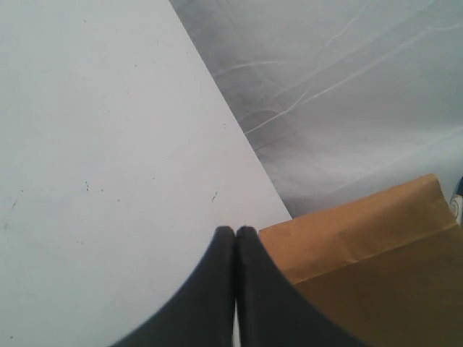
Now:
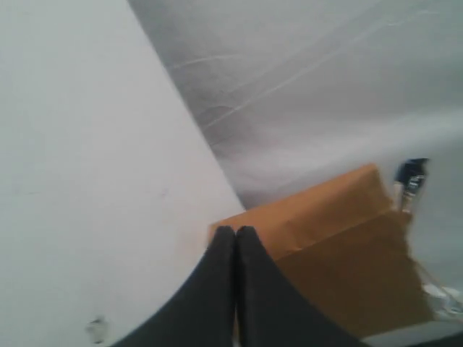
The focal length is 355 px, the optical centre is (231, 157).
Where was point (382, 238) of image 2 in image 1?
[445, 253]
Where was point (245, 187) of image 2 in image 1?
[291, 193]
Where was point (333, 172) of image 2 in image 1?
[384, 178]
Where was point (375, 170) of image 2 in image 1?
[436, 182]
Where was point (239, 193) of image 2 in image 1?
[285, 199]
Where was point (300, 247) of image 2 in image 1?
[354, 260]
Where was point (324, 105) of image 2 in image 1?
[375, 108]
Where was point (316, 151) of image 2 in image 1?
[366, 156]
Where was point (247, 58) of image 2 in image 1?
[293, 62]
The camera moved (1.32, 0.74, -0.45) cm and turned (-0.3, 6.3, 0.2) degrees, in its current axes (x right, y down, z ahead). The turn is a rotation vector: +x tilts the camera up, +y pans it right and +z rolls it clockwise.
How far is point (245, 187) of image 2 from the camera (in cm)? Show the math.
In image 1: (291, 193)
Lens distortion: small
Without the rotation = (291, 193) rotated by (0.3, -6.3, -0.2) degrees = (252, 191)
Disparity in x = 252 - 245 = 7 px, too small to triangulate
Depth by eye ≈ 90.0 cm
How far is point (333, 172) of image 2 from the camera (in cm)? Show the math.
In image 1: (384, 178)
Lens distortion: small
Without the rotation = (384, 178) rotated by (0.3, -6.3, -0.2) degrees = (340, 175)
Disparity in x = 340 - 333 = 7 px, too small to triangulate
Depth by eye ≈ 86.6 cm
